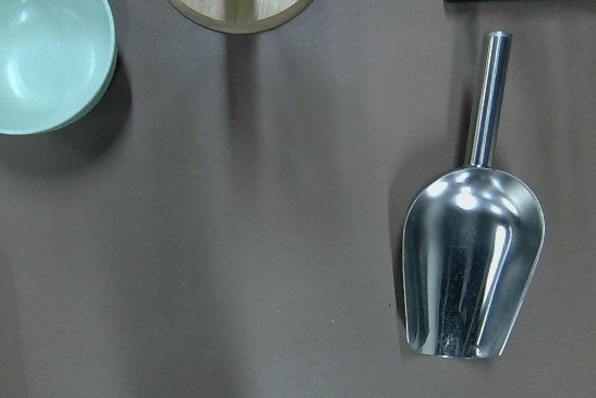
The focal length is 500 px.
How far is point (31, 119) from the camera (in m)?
0.389
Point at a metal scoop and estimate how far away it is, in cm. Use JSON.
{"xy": [473, 233], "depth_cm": 36.1}
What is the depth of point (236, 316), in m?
0.393
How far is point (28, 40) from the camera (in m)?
0.402
